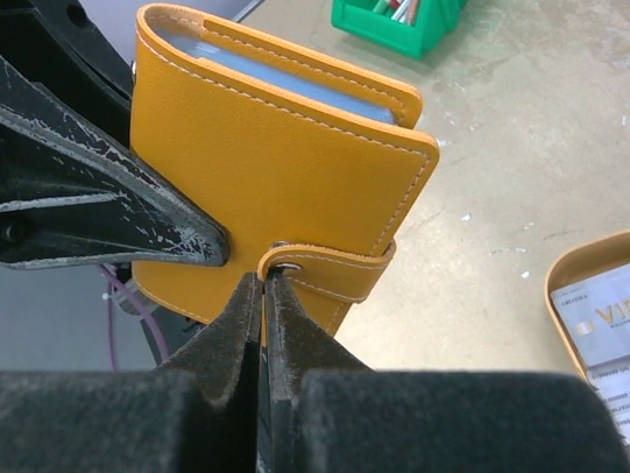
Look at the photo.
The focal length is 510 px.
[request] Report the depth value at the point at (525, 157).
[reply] 0.474 meters
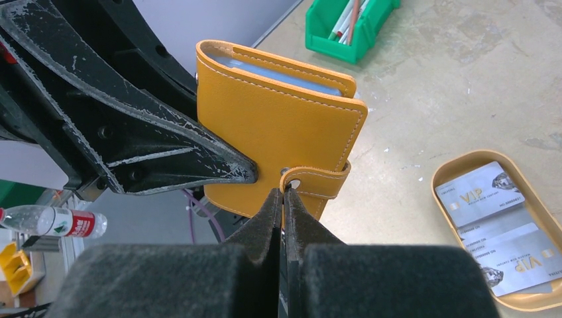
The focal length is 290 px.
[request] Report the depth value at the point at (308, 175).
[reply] 0.141 meters
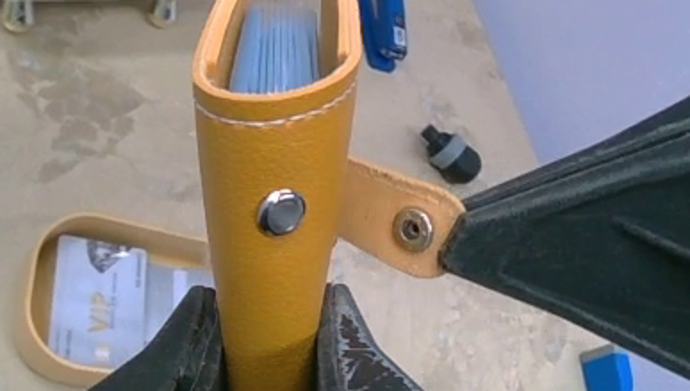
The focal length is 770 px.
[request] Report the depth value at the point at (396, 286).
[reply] 0.679 meters
